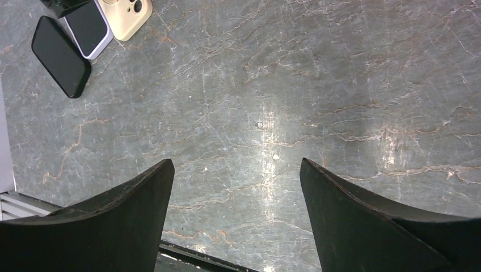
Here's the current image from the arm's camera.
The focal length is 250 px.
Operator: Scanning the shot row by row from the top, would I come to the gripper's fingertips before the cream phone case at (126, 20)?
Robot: no
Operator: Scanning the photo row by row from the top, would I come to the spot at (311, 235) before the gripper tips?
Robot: no
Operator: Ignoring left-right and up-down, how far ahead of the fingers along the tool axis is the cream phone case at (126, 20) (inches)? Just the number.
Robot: 10.3
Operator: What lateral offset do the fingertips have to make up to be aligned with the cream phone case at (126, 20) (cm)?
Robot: left by 15.5
